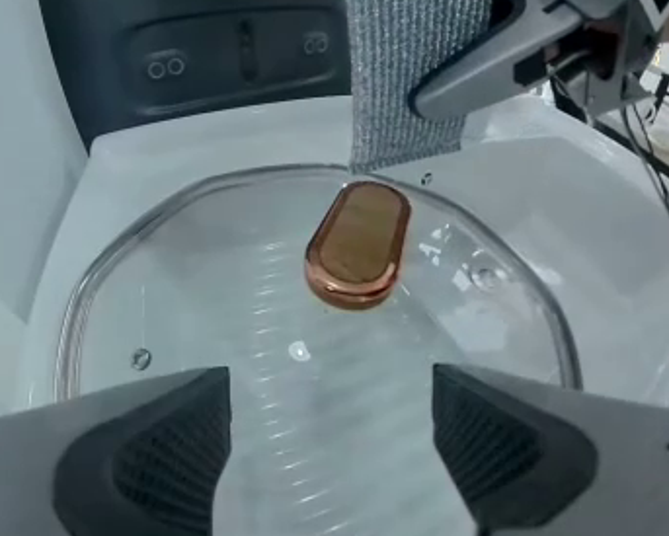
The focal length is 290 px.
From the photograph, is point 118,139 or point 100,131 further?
point 100,131

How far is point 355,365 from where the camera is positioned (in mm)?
191

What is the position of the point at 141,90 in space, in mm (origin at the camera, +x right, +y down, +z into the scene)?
(-263, -229, 304)

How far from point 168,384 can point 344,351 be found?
0.133 meters

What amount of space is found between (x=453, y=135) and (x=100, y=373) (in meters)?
0.264

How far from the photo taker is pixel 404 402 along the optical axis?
0.176 meters

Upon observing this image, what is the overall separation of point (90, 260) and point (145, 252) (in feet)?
0.128

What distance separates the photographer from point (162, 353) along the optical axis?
160mm

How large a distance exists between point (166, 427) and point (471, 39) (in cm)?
21.1

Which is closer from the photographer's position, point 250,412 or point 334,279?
point 334,279

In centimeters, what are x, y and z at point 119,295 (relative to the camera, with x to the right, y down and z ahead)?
(-13.9, 2.2, 16.8)

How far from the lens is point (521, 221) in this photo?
378 mm

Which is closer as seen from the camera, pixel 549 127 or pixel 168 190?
pixel 168 190

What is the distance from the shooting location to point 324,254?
0.114m

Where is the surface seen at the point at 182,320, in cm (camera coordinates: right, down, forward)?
(-9.9, 3.7, 18.1)

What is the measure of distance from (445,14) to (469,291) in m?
0.198

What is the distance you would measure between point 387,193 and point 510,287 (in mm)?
150

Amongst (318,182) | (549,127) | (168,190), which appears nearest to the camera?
(168,190)

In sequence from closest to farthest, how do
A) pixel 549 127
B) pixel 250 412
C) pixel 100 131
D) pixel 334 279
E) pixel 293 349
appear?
pixel 334 279 < pixel 250 412 < pixel 293 349 < pixel 100 131 < pixel 549 127

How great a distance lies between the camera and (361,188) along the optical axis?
14.2 centimetres

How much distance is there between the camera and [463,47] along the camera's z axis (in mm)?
127

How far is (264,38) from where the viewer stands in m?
0.341

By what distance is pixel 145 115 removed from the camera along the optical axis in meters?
0.330
